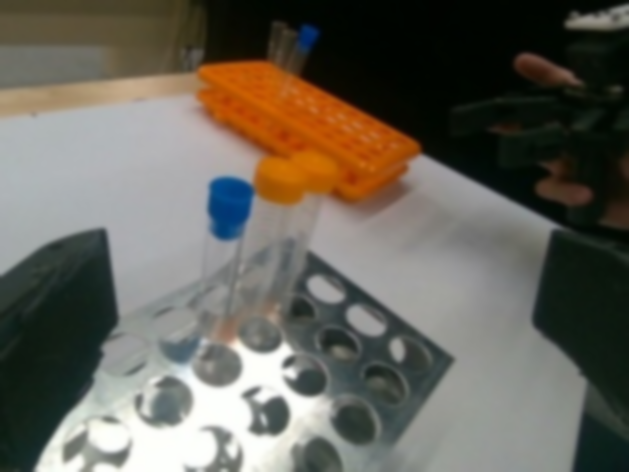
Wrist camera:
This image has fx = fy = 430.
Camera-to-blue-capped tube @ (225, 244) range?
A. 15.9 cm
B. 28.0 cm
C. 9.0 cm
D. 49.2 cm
A

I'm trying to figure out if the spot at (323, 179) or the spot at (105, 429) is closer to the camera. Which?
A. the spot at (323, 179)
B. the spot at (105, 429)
B

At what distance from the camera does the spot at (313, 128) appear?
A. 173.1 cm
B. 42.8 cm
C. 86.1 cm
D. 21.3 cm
B

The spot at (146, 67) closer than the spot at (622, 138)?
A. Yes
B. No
B

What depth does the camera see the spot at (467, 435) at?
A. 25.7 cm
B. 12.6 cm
A

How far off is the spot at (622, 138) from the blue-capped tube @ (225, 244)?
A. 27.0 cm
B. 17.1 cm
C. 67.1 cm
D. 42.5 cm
A

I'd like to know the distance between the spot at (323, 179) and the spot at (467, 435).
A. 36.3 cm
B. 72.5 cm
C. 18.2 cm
C

